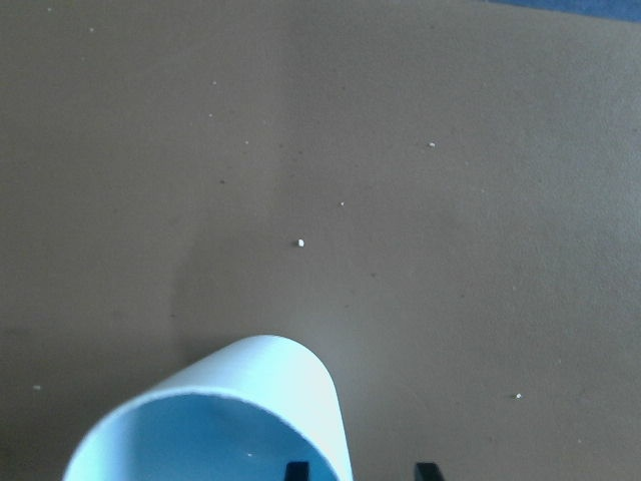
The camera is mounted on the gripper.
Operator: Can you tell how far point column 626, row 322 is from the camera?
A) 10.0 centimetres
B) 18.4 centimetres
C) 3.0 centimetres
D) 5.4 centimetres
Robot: B)
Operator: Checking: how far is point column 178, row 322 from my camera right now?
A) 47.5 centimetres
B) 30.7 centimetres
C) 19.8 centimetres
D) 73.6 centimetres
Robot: C)
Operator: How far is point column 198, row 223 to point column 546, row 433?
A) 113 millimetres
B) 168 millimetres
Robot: B)
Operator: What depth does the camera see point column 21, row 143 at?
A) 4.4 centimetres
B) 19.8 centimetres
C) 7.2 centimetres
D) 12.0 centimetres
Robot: B)
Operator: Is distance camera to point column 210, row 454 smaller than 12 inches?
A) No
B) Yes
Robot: B)
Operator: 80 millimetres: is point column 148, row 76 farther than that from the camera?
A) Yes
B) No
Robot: A)
